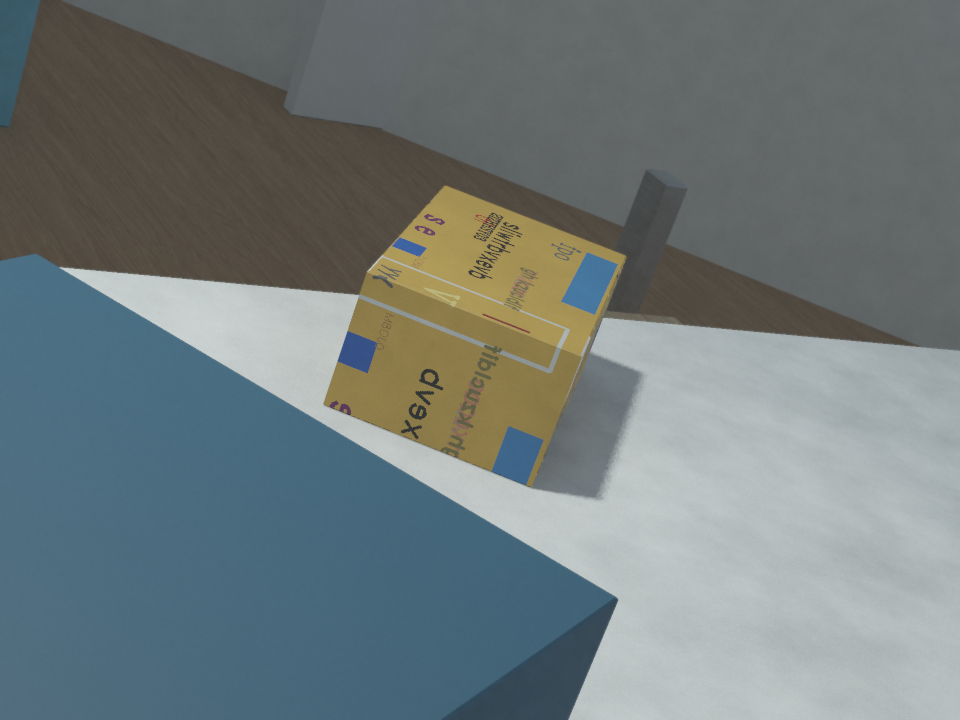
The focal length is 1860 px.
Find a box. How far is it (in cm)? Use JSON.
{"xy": [475, 333], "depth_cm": 76.8}
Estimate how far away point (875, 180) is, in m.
3.703
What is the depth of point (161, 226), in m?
3.022
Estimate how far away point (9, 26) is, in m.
3.106
